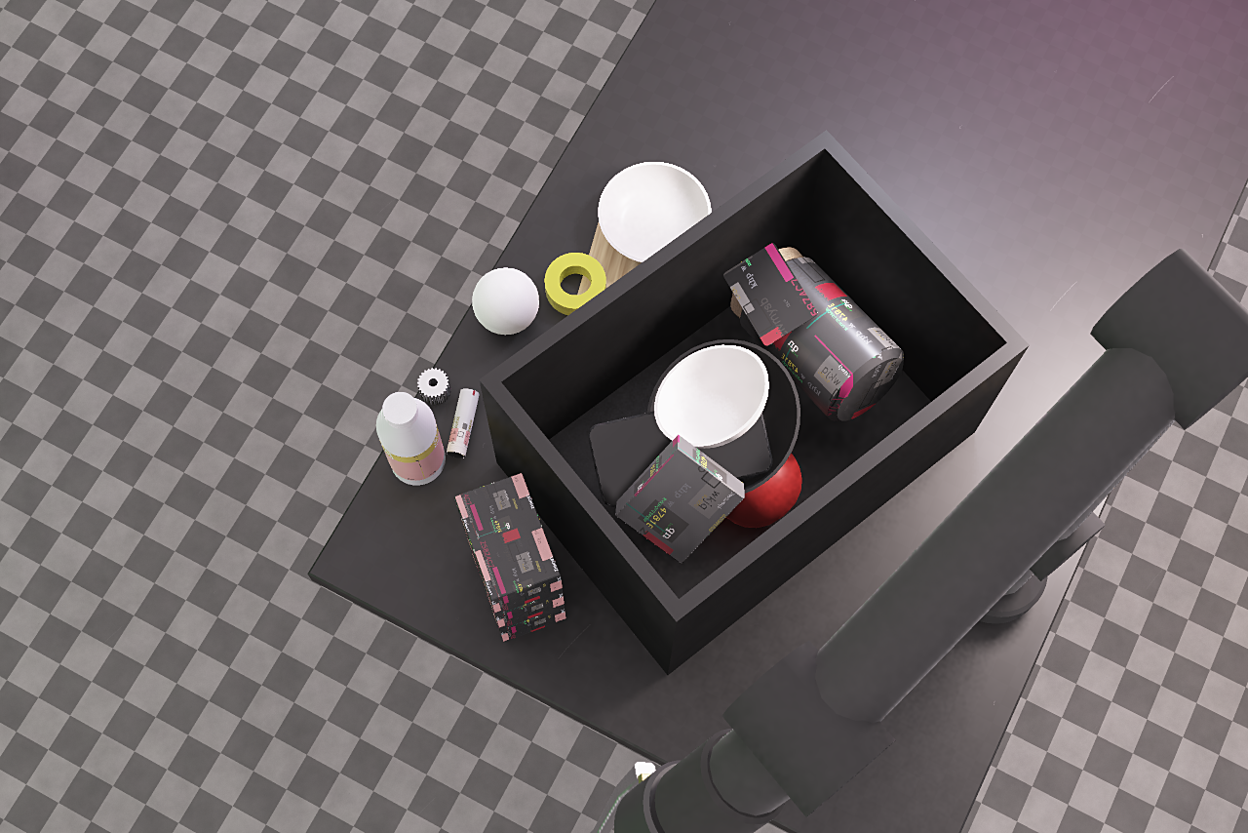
Is the camera more than 3 meters away from the ball at pixel 505,300? (Y/N)
N
For the log: distance between the ball at pixel 505,300 and the card at pixel 770,295?
~0.26 meters
Along the viewing direction, how far away is the battery at pixel 462,423?
~1.56 meters
Is the surface at 211,799 nearer the camera than the surface at 642,224 is? (Y/N)
N
